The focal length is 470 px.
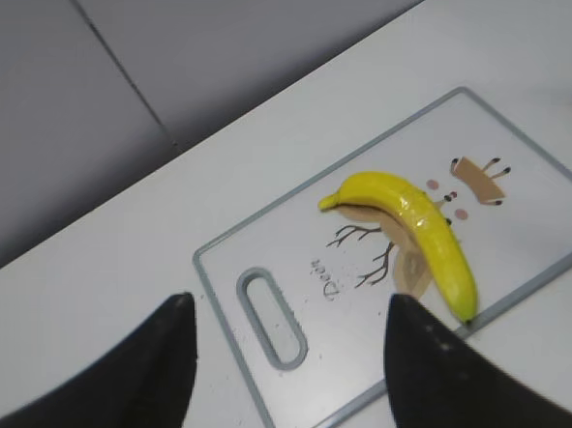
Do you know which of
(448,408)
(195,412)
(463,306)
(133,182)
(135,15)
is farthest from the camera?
(133,182)

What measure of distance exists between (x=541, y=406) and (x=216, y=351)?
1.402 ft

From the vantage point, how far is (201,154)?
606 millimetres

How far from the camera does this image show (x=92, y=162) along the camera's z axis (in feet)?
1.967

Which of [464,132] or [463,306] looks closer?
[463,306]

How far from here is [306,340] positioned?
451mm

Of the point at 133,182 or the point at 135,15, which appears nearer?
the point at 135,15

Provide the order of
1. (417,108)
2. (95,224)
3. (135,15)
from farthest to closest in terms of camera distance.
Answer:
(95,224)
(417,108)
(135,15)

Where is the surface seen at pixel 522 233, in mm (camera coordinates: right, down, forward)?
(218, 18, 445)

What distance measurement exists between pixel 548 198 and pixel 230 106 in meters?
0.394

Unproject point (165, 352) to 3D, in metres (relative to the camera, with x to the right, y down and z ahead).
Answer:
(-0.023, 0.027, 0.093)

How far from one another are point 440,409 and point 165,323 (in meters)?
0.055

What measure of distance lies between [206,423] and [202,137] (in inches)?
14.59

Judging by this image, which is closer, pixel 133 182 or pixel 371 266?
pixel 371 266

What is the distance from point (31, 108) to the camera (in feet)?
1.672

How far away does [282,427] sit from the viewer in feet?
1.380

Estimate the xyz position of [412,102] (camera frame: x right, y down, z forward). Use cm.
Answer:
(14.8, -13.0, 55.6)

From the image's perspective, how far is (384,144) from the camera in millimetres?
533

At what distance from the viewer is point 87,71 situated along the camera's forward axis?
50.9cm

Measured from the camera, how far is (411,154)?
20.35 inches

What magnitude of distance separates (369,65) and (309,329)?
1.134ft

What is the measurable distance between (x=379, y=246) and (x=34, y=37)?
39.4cm

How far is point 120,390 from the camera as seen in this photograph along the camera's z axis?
0.076 meters
